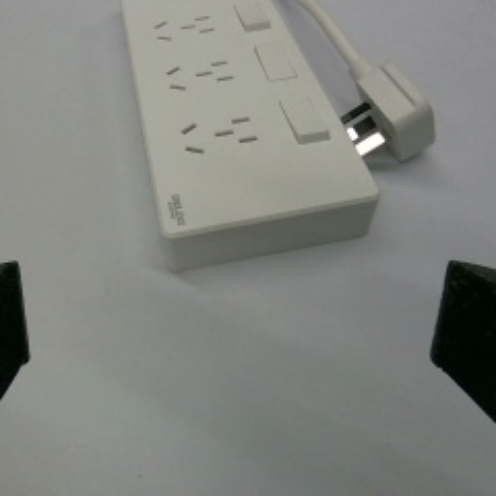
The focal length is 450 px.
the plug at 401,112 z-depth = 18.4cm
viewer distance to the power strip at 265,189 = 17.6cm
